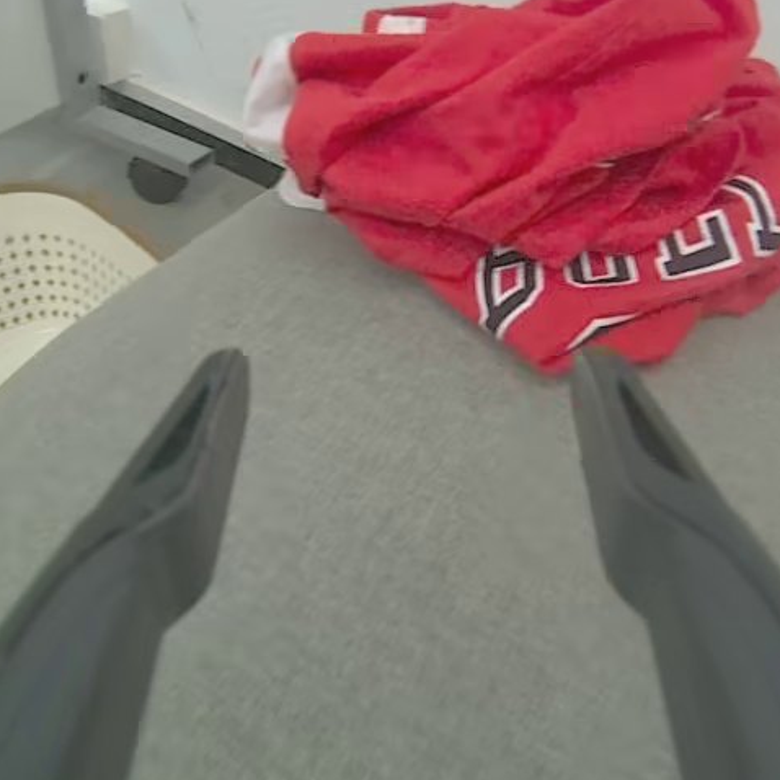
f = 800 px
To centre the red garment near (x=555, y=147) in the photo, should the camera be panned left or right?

Right.

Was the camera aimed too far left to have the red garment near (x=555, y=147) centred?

Yes.

